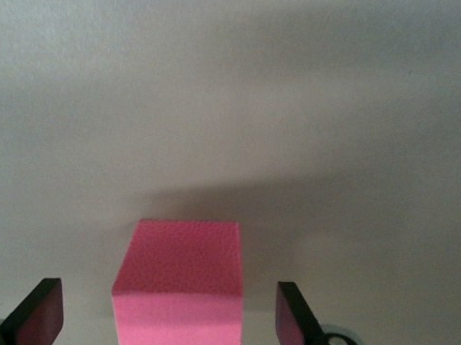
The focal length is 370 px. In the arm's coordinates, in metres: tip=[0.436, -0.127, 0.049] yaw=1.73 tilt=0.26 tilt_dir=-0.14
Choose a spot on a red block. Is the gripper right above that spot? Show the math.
Red block: pixel (178, 301)
Spot straight below the gripper: (170, 297)
Offset right in the image ≈ 0.004 m
Offset up in the image ≈ -0.001 m
Image right, in the arm's axes = (cos(yaw), sin(yaw)) = (cos(1.73), sin(1.73)) = (-0.159, 0.987)
Image up, in the arm's axes = (-sin(yaw), cos(yaw)) = (-0.987, -0.159)
Move = offset right * image right + offset up * image up = 0.004 * (-0.159, 0.987) + (-0.001) * (-0.987, -0.159) = (0.000, 0.004) m
Goal = tip + move = (0.436, -0.127) + (0.000, 0.004) = (0.436, -0.123) m
Distance to move = sqrt(0.000^2 + 0.004^2) = 0.004 m
Lined up (within 0.02 m)? 0.004 < 0.02, so yes
